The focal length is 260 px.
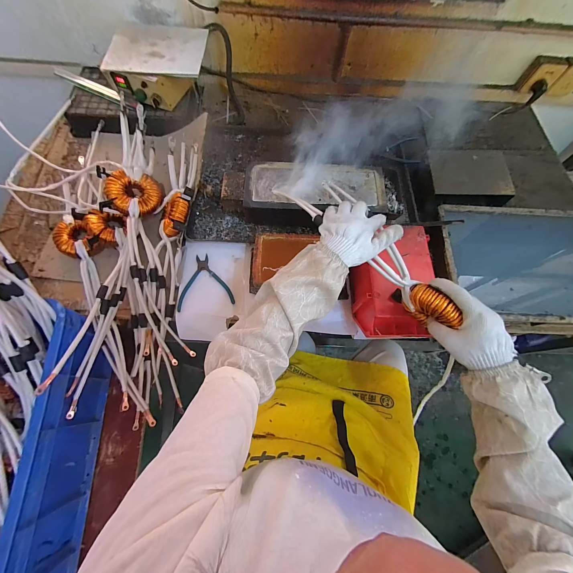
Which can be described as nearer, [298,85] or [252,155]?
[252,155]

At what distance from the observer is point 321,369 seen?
67.5cm

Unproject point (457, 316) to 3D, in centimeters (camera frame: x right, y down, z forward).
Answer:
(24.6, 4.4, 37.7)

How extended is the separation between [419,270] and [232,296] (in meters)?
0.405

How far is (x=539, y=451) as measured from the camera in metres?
0.311

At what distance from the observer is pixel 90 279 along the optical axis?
2.066ft

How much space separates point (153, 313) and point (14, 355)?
0.233 meters

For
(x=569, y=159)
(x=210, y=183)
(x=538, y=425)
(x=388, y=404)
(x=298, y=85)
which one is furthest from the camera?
(x=569, y=159)

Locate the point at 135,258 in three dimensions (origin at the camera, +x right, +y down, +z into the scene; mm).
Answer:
(-332, -62, 579)

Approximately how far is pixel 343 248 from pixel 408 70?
850 millimetres

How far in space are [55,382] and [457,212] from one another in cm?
95.4

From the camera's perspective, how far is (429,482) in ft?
3.943

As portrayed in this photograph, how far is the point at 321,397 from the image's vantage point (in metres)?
0.575

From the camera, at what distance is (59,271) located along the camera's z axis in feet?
2.111

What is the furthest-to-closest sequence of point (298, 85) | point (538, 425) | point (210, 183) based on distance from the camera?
point (298, 85) → point (210, 183) → point (538, 425)

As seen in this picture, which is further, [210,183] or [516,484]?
[210,183]

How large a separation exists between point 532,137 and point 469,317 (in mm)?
897

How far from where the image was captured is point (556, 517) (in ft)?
0.942

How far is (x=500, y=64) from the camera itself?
81.7 centimetres

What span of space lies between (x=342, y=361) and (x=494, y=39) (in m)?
1.030

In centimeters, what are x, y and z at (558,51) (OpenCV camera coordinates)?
(82.2, -70.9, 79.2)

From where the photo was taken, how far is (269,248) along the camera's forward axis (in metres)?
0.606
